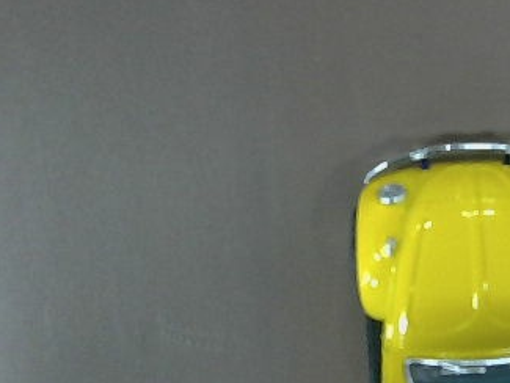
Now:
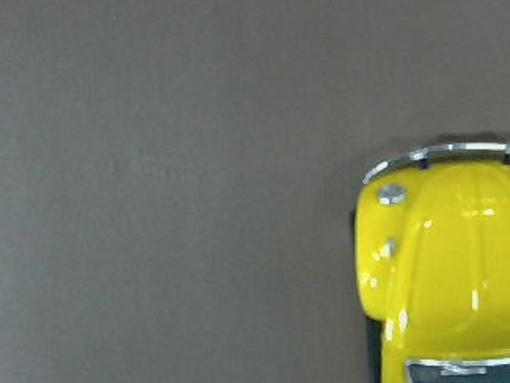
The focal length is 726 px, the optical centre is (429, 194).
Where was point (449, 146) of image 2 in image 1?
moved
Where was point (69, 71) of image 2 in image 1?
[99, 251]
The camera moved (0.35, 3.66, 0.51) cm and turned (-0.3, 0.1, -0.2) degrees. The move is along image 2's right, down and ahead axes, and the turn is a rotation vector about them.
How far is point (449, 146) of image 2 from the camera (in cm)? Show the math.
Match in image 1: it moved, so can't triangulate
Depth by eye ~ 15.7 cm
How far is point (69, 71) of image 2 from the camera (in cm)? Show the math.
Match in image 1: (99, 251)
Lens distortion: small
Corrected for the turn = (99, 251) rotated by (0.3, -0.1, 0.2) degrees = (97, 246)
Parallax in y = 246 - 71 = 175 px
Pixels from centre = 246 - 194 = 52 px
Depth = (focal length * move down - pixels from centre * move ahead) / parallax = (726 * 3.66 - 52 * 0.51) / 175 = (2657.16 - 26.52) / 175 = 2630.64 / 175 = 15.0 cm
